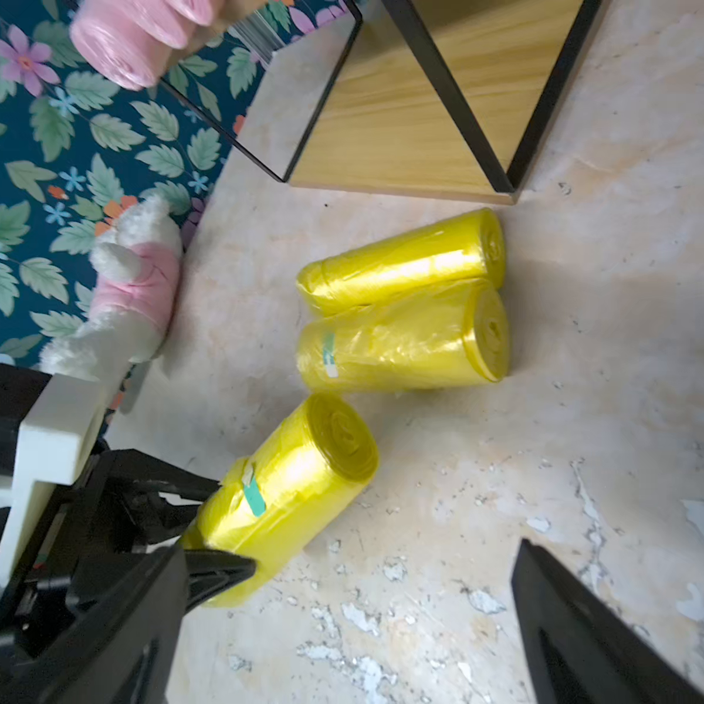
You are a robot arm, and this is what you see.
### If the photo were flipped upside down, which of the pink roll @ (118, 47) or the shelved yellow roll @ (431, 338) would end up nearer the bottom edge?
The pink roll

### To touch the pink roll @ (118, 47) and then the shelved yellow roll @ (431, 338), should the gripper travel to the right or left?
Right

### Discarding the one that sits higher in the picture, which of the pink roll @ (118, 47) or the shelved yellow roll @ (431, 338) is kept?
The shelved yellow roll

